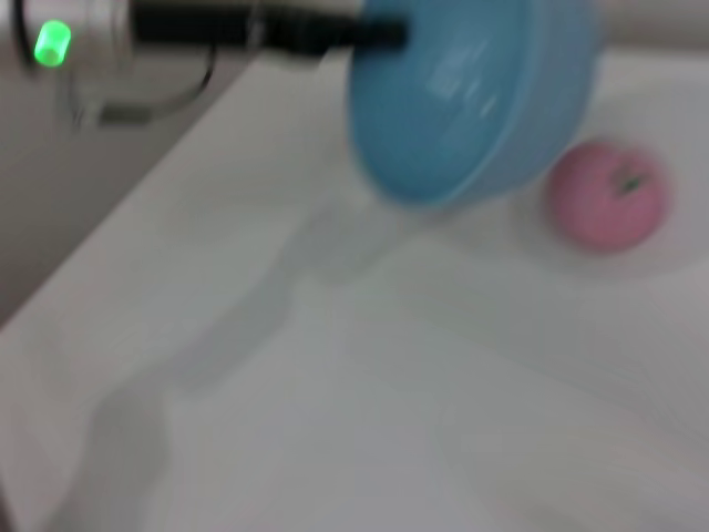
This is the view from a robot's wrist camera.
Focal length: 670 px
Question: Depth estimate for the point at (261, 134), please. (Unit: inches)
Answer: About 26.9 in.

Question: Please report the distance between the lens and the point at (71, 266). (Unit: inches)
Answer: About 28.3 in.

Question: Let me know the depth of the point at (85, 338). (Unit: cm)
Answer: About 61.4 cm.

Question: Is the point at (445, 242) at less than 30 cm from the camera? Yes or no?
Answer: No.

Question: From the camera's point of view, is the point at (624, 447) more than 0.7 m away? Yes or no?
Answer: No.

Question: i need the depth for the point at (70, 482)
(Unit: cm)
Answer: About 50.1 cm.

